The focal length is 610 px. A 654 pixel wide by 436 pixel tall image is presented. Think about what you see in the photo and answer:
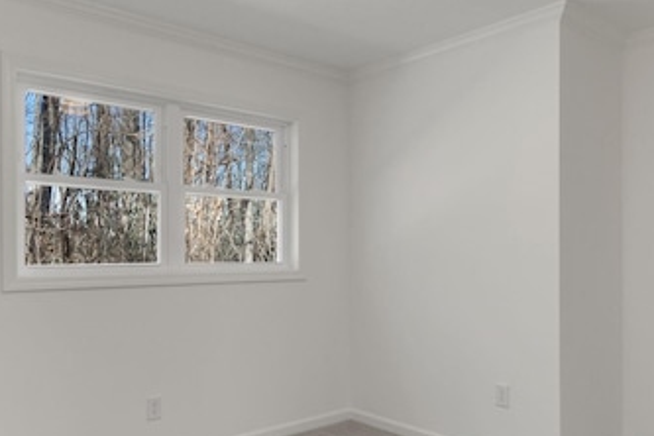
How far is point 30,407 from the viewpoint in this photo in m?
2.88

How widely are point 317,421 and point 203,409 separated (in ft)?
2.94

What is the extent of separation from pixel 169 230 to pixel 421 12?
1843mm

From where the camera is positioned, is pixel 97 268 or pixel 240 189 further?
pixel 240 189

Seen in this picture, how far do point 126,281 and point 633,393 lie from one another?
296 cm

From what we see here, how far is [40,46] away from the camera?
9.88ft

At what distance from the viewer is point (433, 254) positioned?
12.5ft

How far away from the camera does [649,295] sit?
11.5 ft

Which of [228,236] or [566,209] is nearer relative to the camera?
[566,209]

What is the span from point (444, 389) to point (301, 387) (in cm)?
95

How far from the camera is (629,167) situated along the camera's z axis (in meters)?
3.61

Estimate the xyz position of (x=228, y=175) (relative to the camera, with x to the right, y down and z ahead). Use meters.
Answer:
(-0.63, -0.26, 3.90)

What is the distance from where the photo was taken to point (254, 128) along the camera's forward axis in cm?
404

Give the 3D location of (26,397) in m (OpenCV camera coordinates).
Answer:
(-1.45, 0.87, 2.87)

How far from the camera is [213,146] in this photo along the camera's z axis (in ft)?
12.6

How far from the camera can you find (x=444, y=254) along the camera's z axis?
12.2 feet

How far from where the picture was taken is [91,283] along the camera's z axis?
3099 millimetres

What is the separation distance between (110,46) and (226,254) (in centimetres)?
139

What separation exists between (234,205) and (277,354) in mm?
1006

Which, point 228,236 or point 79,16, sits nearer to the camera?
point 79,16

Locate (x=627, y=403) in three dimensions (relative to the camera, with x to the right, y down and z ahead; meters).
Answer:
(1.77, 1.10, 3.55)
